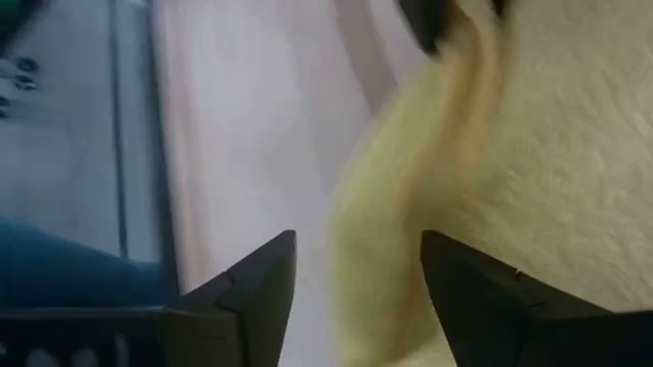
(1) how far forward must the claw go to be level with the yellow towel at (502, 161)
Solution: 0.9 centimeters
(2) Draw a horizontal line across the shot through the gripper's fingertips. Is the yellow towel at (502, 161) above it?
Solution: yep
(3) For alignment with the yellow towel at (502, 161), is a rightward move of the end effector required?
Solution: yep
